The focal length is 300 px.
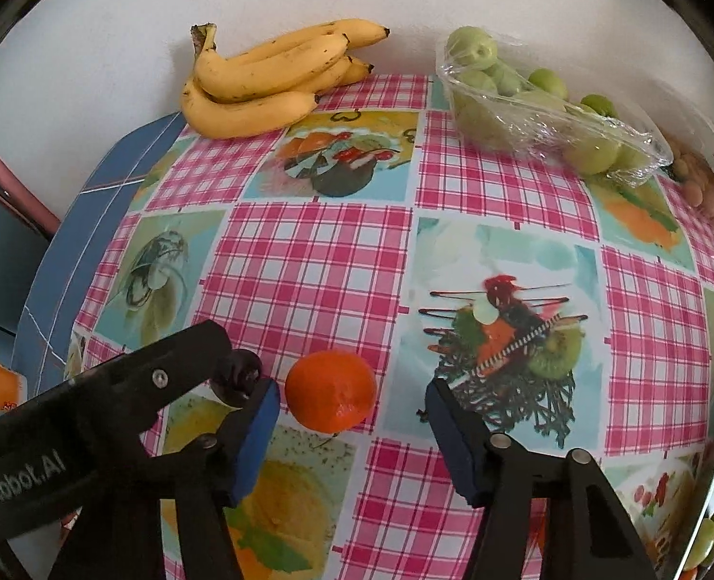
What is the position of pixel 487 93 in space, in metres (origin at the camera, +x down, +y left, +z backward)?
(-0.113, -0.074, -0.129)

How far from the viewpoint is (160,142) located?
0.298m

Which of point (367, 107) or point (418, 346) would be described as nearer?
point (418, 346)

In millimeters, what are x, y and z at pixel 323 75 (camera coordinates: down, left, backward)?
(-193, 28, -212)

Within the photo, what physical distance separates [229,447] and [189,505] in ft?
0.075

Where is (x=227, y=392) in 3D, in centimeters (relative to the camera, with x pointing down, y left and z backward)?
(4.8, 6.1, -12.2)

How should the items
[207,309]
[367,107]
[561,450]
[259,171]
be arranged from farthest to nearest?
[367,107] > [259,171] > [207,309] > [561,450]

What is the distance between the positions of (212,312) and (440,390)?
137 millimetres

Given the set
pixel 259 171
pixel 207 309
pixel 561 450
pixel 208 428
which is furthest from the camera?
pixel 259 171

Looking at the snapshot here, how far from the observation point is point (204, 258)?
0.595 feet

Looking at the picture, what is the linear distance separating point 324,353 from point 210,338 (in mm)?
43

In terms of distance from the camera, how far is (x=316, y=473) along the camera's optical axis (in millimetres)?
117

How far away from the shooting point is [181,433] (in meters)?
0.134

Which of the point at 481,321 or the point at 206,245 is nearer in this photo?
the point at 481,321

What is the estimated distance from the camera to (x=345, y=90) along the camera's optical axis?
0.253 meters

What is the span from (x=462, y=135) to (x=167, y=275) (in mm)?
235

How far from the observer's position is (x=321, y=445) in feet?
0.403

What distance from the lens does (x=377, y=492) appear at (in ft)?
0.360

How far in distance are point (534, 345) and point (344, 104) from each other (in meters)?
0.253

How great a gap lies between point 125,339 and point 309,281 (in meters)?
0.152

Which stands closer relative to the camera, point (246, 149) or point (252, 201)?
point (252, 201)

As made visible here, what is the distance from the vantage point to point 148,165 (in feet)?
0.904

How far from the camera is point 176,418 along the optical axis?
0.138 metres
